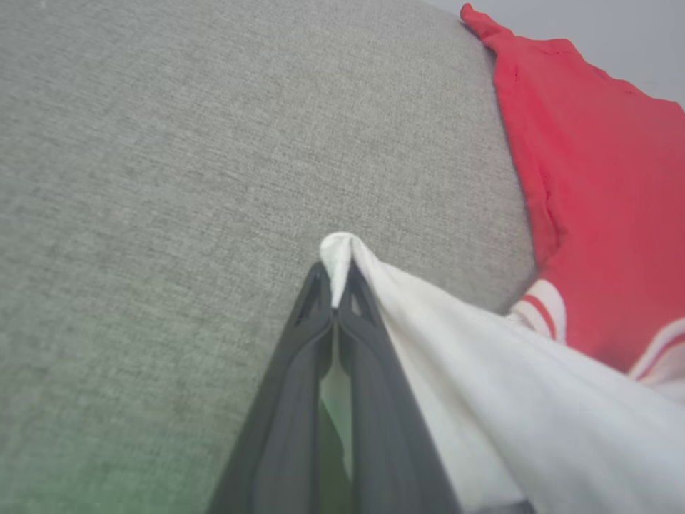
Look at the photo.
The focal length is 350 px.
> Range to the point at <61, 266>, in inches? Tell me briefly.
That's 3.6 inches.
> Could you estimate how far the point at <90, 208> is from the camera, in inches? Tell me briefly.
Close to 3.9 inches.
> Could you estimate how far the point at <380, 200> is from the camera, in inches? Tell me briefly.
5.0 inches, roughly.
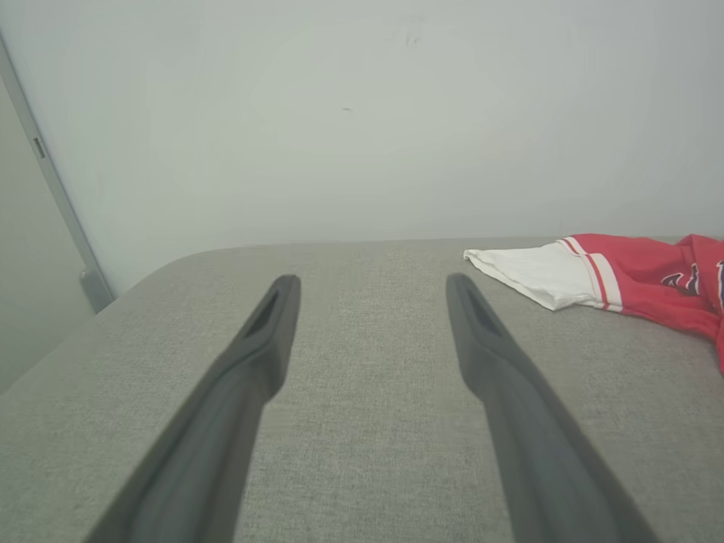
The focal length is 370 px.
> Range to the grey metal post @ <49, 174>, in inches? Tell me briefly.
That's 28.8 inches.
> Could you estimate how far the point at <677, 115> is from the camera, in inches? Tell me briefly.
Close to 21.3 inches.
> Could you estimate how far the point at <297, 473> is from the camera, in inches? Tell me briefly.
8.9 inches, roughly.
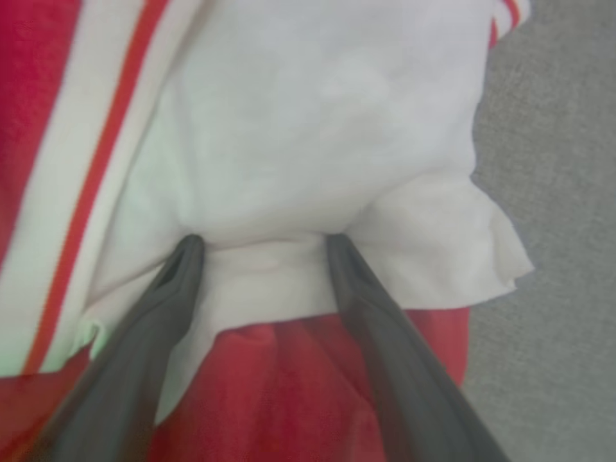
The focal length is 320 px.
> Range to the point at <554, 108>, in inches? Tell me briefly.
That's 4.0 inches.
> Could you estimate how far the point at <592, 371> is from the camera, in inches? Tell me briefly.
Close to 4.8 inches.
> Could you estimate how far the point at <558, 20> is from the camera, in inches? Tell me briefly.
3.9 inches, roughly.
